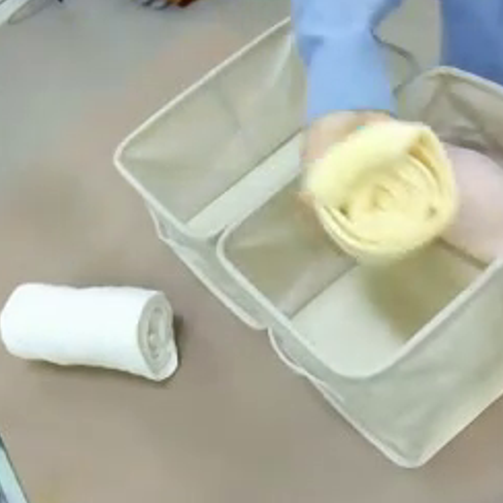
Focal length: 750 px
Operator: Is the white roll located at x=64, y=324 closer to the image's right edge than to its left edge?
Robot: no
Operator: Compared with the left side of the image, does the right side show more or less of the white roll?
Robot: less
